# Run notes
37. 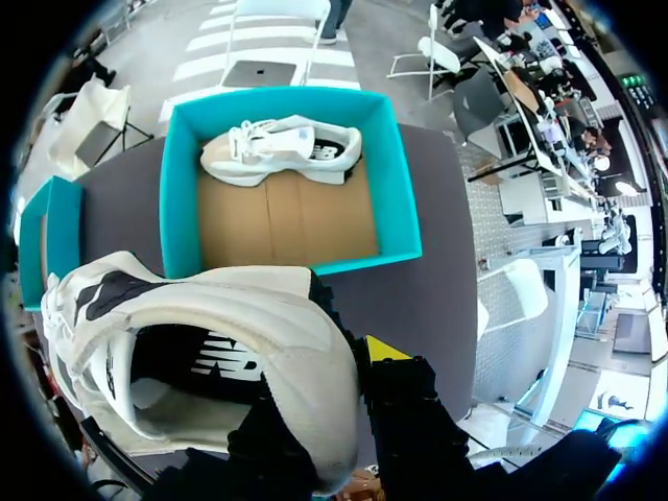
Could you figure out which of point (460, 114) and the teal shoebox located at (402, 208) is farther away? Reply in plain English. My answer is point (460, 114).
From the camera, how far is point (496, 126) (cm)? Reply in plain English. Maybe 188.4 centimeters.
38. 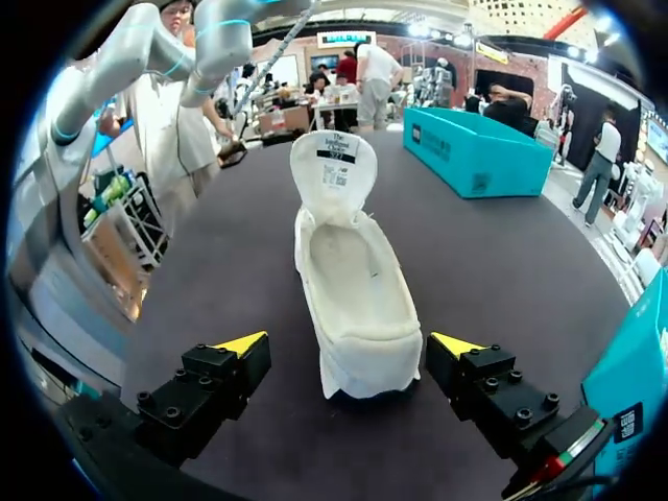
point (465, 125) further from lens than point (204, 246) yes
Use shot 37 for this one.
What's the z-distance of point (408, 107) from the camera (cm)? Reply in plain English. Estimated at 141.5 centimeters.
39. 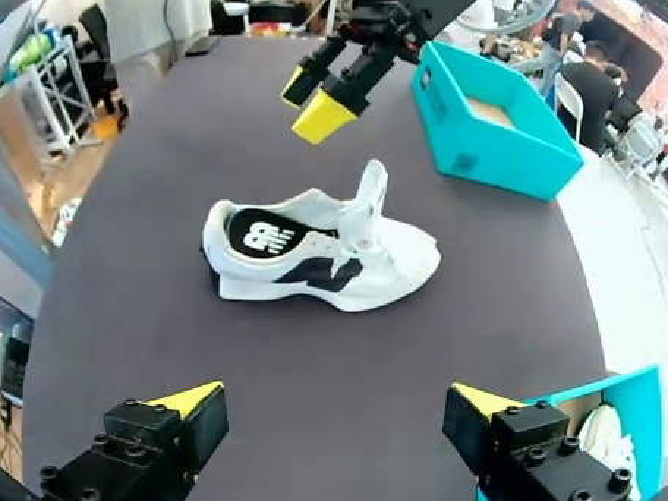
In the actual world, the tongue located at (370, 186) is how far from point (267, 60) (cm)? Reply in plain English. Best guess: 64.3 centimeters.
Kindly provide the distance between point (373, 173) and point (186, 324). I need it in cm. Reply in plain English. I'd say 27.7 centimeters.
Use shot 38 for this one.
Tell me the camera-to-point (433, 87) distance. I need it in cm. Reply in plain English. It's 318.2 centimeters away.
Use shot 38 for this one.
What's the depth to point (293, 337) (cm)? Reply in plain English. 22.7 centimeters or so.
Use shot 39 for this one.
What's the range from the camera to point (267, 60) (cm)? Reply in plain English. Roughly 69.6 centimeters.
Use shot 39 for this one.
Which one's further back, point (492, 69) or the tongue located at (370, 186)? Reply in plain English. Point (492, 69) is the more distant one.
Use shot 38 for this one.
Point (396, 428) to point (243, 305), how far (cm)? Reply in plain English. Around 23.0 centimeters, point to point.
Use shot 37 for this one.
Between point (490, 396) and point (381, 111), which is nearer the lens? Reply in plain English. Point (381, 111) is in front.
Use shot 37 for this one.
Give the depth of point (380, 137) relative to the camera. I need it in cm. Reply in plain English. That's 36.3 centimeters.
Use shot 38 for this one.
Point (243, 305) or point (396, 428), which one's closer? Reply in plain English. point (396, 428)
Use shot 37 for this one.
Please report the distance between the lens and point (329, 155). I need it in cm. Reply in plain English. 37.3 centimeters from the camera.
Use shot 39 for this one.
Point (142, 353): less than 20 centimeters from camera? no
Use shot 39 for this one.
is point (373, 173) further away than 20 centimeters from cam yes
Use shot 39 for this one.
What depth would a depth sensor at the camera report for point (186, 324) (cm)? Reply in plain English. Approximately 34.1 centimeters.
